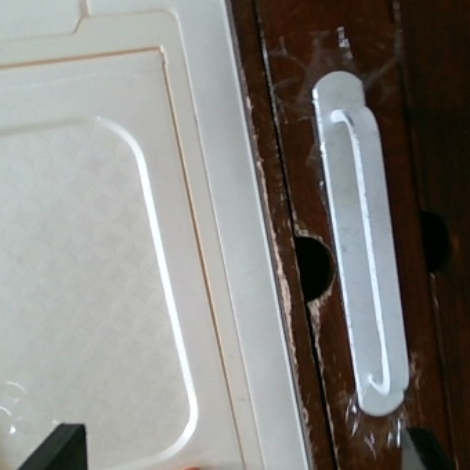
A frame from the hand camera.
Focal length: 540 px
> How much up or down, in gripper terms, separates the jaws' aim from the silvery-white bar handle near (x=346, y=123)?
9.1 centimeters up.
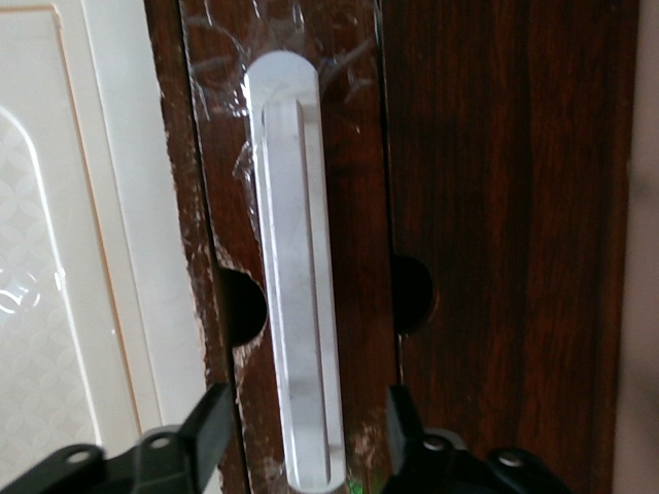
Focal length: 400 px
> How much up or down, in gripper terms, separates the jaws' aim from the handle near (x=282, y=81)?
11.9 centimeters up.
